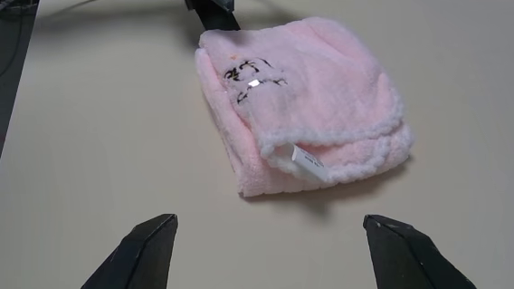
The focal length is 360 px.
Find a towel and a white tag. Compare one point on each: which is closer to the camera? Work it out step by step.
Towel: at (298, 86), depth ≈ 23.8 cm
White tag: at (302, 157), depth ≈ 19.8 cm
Compare the depths: 19.8 < 23.8
Closer to the camera: white tag
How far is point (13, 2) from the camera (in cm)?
223.4
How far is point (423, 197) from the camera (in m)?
0.23
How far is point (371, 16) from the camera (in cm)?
40.0
